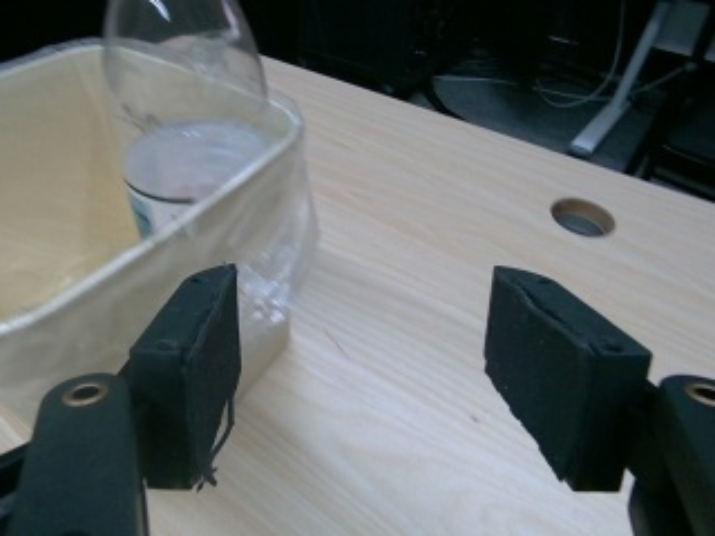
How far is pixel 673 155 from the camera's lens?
935 mm

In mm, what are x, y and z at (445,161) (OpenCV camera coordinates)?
(80, -97, 450)

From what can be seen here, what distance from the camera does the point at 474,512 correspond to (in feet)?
0.783

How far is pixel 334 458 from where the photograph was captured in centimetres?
25.1

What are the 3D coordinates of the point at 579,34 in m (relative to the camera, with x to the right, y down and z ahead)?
(0.831, -0.878, 1.880)

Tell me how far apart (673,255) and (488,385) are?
0.657ft

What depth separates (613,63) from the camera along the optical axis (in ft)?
6.020

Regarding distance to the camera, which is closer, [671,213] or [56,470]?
[56,470]

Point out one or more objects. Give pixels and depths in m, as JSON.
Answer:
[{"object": "bin", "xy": [16, 224], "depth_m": 0.260}]

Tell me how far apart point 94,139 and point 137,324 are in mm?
177

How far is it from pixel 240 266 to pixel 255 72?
0.075m

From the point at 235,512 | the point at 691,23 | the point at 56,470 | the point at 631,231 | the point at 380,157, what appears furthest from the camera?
the point at 691,23

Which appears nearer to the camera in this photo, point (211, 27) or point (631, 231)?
point (211, 27)

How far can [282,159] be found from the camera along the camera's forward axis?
19.0 cm

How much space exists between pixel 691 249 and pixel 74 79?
43.9 centimetres

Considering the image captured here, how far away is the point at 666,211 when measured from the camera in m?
0.420

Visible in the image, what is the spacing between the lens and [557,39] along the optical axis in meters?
1.936

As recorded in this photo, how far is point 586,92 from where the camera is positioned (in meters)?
1.839
